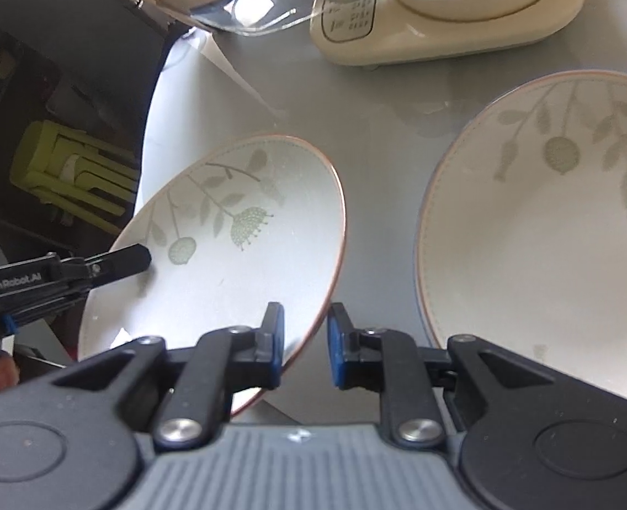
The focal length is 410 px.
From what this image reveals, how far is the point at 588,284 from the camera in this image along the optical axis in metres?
0.169

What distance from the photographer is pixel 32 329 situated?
1.289 metres

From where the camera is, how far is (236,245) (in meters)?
0.196

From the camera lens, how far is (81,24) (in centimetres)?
107.4

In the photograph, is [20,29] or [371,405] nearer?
[371,405]

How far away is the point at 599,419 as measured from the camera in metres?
0.053

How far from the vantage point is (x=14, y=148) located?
1568mm

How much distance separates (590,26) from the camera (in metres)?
0.211

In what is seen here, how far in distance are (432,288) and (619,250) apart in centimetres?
10.0

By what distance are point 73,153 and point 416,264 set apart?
1503 millimetres

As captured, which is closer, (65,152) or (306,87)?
(306,87)

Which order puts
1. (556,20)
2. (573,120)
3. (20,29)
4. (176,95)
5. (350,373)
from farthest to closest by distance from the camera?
(20,29) > (176,95) > (556,20) > (573,120) > (350,373)

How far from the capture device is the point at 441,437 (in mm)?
57

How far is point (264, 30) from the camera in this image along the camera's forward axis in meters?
0.402

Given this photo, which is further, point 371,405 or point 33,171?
point 33,171

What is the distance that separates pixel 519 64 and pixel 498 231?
0.436 feet

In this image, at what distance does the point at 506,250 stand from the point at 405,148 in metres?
0.111

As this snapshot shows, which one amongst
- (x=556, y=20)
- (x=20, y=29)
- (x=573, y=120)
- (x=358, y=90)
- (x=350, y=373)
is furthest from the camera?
(x=20, y=29)

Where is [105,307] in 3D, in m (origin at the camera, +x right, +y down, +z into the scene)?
(-0.118, 0.032, 0.211)

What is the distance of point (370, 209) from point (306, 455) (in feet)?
0.762

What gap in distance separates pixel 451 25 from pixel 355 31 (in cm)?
7.7

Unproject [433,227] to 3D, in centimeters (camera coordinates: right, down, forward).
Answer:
(6.1, -1.3, 20.1)

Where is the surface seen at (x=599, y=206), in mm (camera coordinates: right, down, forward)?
(148, -21, 173)
